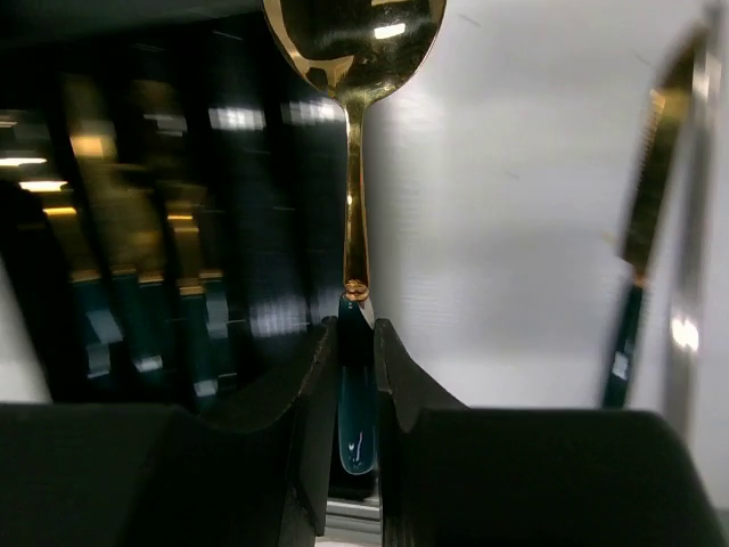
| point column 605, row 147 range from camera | 0.210 metres |
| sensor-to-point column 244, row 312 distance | 0.273 metres |
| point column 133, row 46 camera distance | 0.215 metres |
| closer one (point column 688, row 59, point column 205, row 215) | point column 688, row 59 |
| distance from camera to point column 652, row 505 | 0.029 metres |
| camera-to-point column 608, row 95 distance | 0.202 metres |
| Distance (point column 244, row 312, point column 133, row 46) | 0.152 metres |
